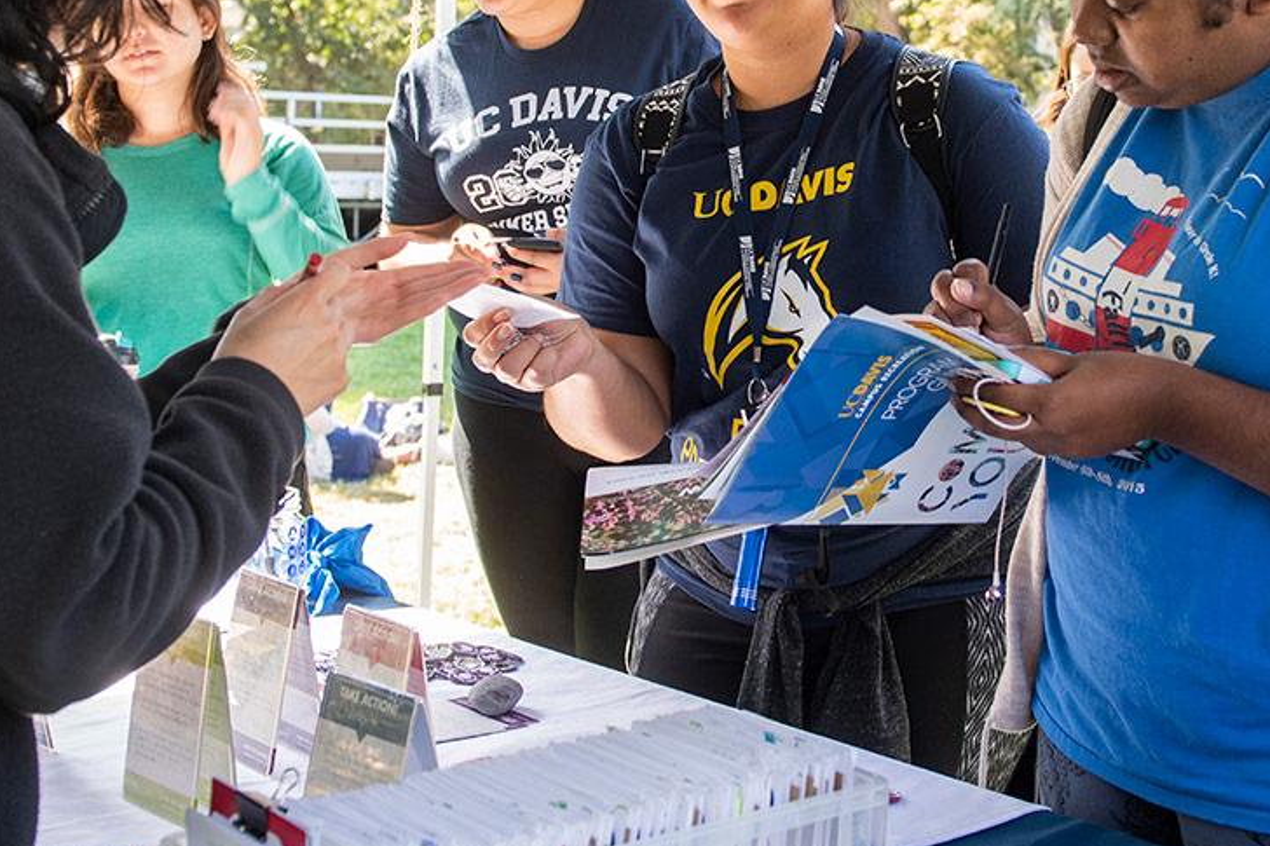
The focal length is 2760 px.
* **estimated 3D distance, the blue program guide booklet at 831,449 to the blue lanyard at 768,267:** 43 cm
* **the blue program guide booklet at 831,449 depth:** 202 cm
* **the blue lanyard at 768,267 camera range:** 242 cm
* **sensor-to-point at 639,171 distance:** 253 cm
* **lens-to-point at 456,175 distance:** 334 cm
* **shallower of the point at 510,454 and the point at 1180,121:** The point at 1180,121
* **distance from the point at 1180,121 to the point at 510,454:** 136 cm
